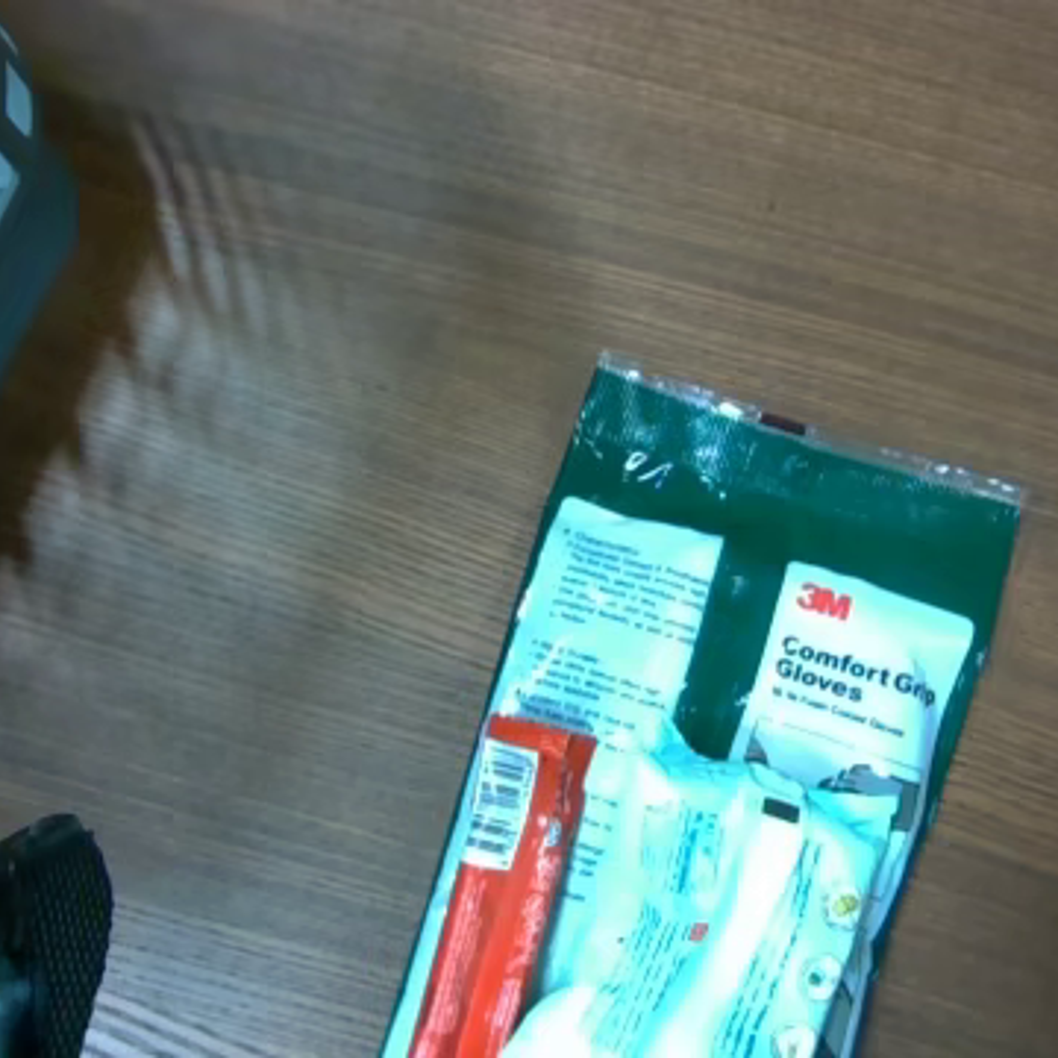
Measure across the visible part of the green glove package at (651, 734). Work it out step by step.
Actual span ≈ 13.6 cm
Endpoints: (494, 686), (929, 821)
Apparent span = √((929 - 494)² + (821 - 686)²) = 455 px
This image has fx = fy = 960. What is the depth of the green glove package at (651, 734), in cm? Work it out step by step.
Distance = focal length × actual span / apparent span = 960 × 13.6 / 455 = 28.7 cm
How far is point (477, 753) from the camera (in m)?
0.265
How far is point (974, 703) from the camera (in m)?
0.295
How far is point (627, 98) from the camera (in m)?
0.328
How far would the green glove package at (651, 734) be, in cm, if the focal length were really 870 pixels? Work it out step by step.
Distance = focal length × actual span / apparent span = 870 × 13.6 / 455 = 26.0 cm
